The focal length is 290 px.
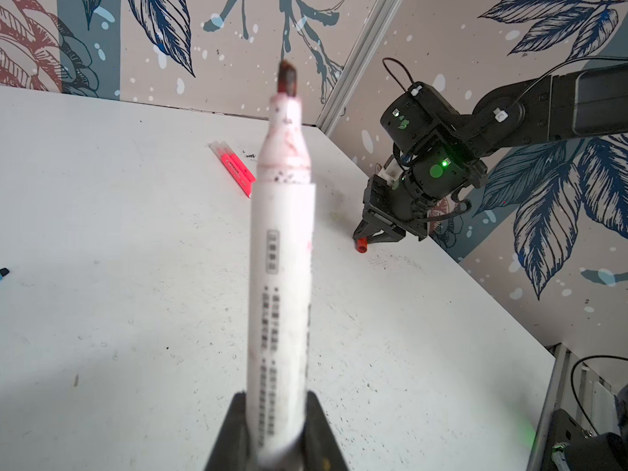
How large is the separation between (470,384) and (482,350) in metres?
0.088

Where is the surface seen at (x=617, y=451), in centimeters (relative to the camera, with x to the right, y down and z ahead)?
(30.9, 20.9, 35.3)

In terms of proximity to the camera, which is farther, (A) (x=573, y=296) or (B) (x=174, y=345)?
(A) (x=573, y=296)

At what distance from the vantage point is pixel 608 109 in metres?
0.296

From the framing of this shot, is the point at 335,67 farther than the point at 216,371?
Yes

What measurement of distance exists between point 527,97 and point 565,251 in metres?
0.421

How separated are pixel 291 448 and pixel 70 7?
0.593 metres

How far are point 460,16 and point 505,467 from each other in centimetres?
73.5

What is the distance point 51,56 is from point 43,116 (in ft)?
0.404

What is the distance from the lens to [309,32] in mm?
688

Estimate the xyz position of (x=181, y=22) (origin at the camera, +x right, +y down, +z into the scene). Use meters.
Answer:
(-0.239, -0.357, 0.499)

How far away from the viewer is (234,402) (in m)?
0.072

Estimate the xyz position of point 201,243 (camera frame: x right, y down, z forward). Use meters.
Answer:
(-0.139, 0.009, 0.344)

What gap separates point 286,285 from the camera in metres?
0.063

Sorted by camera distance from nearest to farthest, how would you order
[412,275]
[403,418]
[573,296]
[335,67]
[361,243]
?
[403,418] → [361,243] → [412,275] → [573,296] → [335,67]

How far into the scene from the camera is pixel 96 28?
41.9 cm

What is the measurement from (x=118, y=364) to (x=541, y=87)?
0.442 m

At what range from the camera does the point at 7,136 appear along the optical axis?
29.9 centimetres

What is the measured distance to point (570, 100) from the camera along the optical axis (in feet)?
0.997

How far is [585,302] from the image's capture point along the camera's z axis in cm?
61.1

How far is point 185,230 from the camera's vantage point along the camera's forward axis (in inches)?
13.59

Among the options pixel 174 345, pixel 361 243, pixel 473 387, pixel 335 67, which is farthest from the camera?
pixel 335 67

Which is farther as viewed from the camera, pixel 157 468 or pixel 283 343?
pixel 157 468
